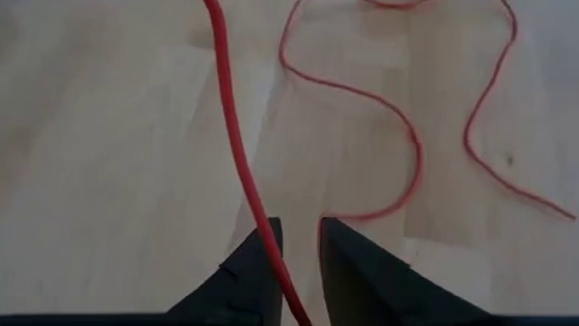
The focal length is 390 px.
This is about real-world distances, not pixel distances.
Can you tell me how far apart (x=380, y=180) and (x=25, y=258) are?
0.187m

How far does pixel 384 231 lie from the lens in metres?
0.202

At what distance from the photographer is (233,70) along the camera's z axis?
25.3 centimetres

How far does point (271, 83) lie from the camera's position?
0.819ft

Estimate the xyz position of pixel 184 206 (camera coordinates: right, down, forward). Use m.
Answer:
(-0.056, 0.023, 0.202)

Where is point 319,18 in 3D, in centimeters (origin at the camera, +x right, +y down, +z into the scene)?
(2.1, -10.4, 28.4)

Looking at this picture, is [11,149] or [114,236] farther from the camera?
[11,149]

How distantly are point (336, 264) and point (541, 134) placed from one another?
211 mm

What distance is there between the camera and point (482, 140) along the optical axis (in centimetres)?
23.6

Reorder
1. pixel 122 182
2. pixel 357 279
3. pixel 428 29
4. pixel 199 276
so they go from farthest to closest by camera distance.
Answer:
pixel 428 29, pixel 122 182, pixel 199 276, pixel 357 279

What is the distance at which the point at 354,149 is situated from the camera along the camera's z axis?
0.745ft

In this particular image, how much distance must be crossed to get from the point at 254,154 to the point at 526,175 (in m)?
0.153

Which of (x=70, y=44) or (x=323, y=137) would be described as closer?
(x=323, y=137)

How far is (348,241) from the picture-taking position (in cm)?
8.7

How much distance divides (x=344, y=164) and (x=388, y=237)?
1.84 inches

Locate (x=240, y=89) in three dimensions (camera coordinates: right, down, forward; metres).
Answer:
(-0.031, -0.046, 0.246)

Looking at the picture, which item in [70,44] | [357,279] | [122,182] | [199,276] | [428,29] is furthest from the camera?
[428,29]

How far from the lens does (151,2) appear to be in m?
0.283

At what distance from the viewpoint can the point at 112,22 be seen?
0.272 metres

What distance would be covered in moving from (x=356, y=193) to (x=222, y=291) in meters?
0.156

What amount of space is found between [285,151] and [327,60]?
7.8cm

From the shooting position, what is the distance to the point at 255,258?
0.252 feet

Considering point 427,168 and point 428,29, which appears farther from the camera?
point 428,29
